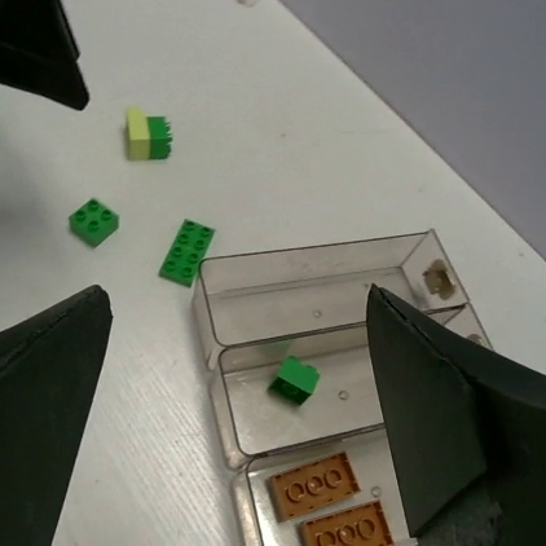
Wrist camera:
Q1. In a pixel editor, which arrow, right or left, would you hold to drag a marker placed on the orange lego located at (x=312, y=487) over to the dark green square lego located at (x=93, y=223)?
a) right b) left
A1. b) left

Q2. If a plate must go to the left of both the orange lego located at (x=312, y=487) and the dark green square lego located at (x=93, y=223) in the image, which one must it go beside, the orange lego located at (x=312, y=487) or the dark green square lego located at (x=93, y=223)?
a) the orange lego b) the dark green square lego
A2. b) the dark green square lego

